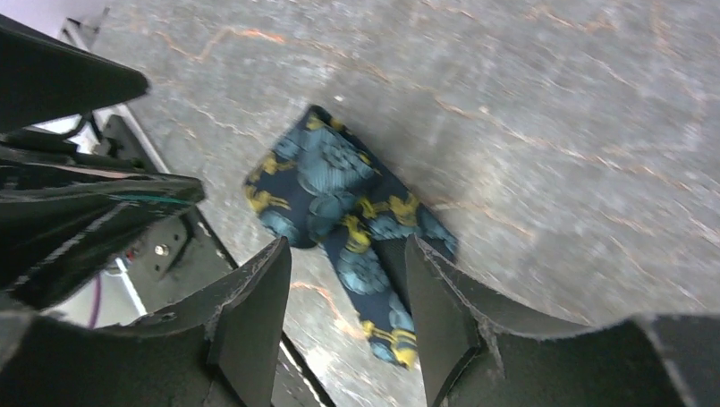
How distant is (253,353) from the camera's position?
91mm

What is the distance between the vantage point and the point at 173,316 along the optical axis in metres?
0.076

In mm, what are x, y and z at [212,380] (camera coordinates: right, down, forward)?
(-25, 30, 65)

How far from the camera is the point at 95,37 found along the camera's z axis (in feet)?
1.573

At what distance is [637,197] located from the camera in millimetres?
191

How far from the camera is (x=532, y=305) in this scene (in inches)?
8.28

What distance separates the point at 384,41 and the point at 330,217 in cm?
13.4

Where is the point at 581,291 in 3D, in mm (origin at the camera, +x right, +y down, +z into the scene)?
(114, 45, 199)

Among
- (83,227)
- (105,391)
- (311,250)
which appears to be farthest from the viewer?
(311,250)

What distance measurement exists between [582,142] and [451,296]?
15.8 centimetres

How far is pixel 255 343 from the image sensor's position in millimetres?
92

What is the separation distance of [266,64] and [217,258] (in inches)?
6.76

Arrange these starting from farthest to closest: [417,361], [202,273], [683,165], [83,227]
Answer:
1. [202,273]
2. [417,361]
3. [683,165]
4. [83,227]

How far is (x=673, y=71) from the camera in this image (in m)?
0.187

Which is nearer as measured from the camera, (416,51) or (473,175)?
(473,175)

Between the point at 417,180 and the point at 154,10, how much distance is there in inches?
14.49

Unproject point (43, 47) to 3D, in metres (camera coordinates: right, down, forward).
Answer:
(-0.146, -0.072, 0.173)

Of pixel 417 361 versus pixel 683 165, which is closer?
pixel 683 165

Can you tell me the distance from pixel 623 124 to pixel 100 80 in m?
0.271

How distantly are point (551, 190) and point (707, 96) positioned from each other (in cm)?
7.7

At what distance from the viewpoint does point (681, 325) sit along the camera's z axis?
0.113ft

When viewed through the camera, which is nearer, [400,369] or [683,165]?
[683,165]

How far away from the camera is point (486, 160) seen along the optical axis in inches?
8.97
